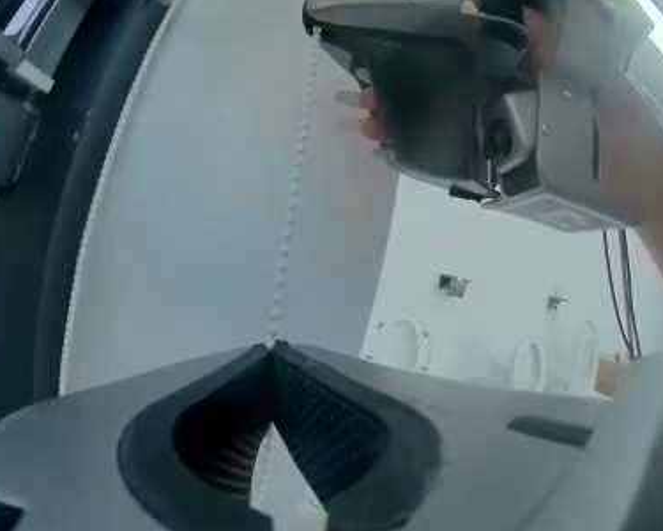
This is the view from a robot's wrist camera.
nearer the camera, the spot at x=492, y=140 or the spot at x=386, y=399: spot at x=386, y=399
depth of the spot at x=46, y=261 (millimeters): 118
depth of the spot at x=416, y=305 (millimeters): 1793
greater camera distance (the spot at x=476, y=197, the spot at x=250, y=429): spot at x=476, y=197
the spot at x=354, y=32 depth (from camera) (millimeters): 96
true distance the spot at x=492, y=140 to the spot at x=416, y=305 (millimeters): 1776
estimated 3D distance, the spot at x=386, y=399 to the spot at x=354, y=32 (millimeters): 143
